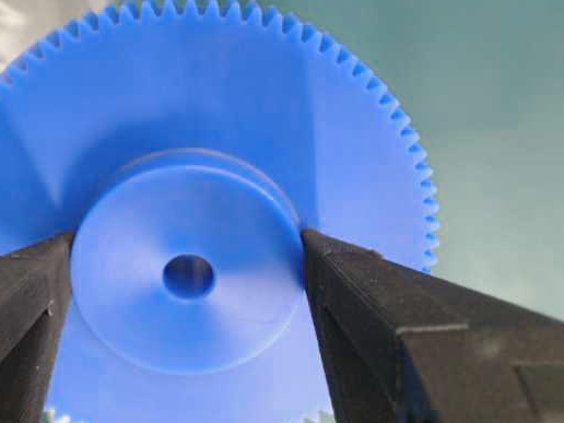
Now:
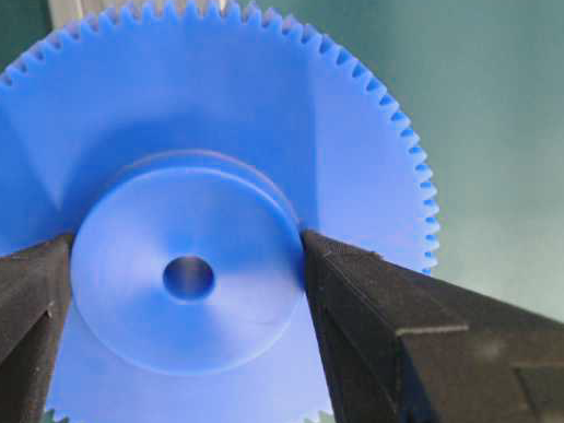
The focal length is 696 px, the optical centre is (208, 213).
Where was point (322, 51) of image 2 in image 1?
moved
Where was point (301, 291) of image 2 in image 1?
moved
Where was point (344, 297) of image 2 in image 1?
on the gripper
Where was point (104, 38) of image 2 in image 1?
moved
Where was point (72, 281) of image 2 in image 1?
moved
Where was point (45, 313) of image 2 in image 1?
on the gripper
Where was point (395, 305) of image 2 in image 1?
on the gripper
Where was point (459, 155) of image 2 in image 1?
hidden
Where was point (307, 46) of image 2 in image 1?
moved
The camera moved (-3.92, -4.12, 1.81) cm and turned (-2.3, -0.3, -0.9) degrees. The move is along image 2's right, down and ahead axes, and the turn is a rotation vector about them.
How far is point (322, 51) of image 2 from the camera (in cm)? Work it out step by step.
In image 1: it moved, so can't triangulate
Estimated depth ~ 16.2 cm
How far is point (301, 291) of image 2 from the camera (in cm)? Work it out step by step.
In image 1: it moved, so can't triangulate
Estimated depth ~ 16.1 cm
